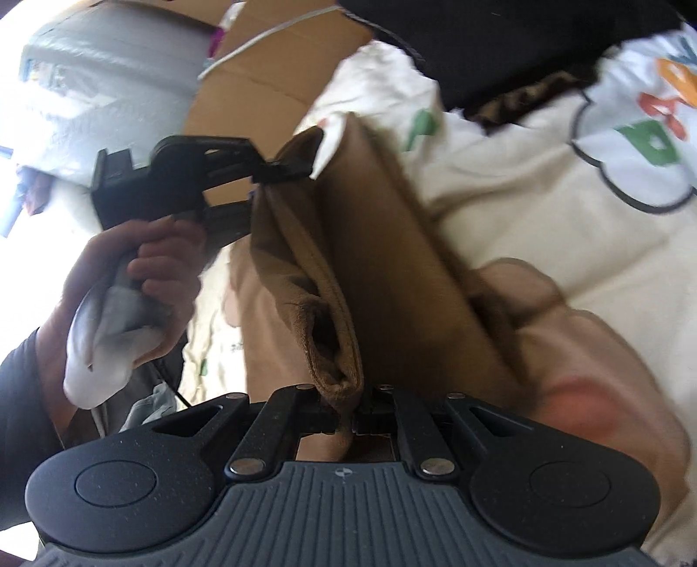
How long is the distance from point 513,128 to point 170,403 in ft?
2.806

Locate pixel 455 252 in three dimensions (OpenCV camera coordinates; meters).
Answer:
(0.067, -0.026, 0.188)

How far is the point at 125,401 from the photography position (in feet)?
2.459

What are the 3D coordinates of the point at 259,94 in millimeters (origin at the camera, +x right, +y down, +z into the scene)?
(-155, -367, 498)

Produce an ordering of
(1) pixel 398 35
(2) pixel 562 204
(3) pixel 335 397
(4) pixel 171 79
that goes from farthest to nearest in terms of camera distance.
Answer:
(4) pixel 171 79
(1) pixel 398 35
(2) pixel 562 204
(3) pixel 335 397

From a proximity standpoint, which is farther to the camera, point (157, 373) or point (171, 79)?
point (157, 373)

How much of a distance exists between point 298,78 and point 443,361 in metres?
0.530

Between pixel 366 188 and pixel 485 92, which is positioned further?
pixel 366 188

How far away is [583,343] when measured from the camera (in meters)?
0.110

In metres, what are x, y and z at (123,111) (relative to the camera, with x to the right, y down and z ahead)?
(-0.507, -0.424, 0.526)

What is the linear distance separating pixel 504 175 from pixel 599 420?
0.456ft

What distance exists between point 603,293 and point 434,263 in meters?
0.092

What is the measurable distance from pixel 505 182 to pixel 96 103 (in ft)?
2.728

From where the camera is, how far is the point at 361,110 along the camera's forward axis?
34.4 cm

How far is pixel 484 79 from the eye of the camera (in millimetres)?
154

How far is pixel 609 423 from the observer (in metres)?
0.089

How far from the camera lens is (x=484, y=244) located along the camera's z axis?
17.2 centimetres

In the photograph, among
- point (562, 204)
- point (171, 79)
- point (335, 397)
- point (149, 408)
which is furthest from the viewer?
point (149, 408)

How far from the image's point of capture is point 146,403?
684 mm

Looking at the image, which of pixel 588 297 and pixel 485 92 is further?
pixel 485 92

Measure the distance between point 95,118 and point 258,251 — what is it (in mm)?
766

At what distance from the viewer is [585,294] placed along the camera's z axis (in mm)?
119

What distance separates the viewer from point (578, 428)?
0.098 m
